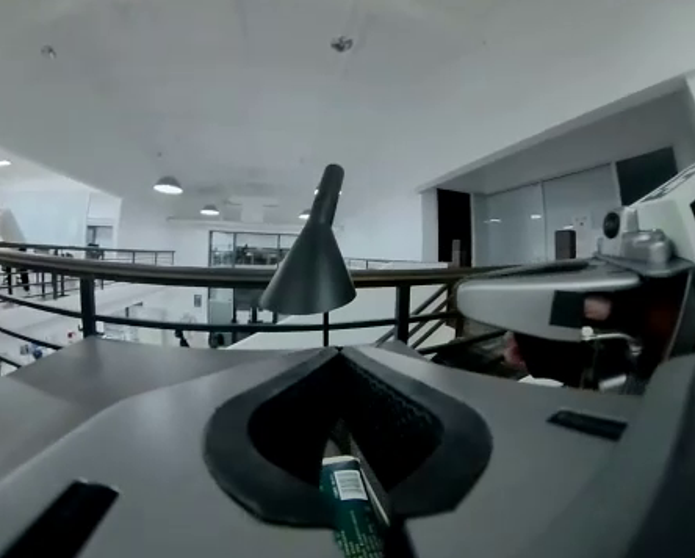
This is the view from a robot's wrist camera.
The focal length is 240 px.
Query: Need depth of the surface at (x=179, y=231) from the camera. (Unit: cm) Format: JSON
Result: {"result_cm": 520.0}
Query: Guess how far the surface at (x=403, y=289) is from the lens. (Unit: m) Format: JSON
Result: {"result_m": 1.079}
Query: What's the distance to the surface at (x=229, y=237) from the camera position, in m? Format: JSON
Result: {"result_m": 5.604}
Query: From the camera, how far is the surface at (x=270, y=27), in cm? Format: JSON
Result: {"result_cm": 163.0}
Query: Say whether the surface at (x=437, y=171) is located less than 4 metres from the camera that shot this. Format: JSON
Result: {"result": true}
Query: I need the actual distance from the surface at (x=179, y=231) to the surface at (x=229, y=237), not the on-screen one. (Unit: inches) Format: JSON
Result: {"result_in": 53.4}
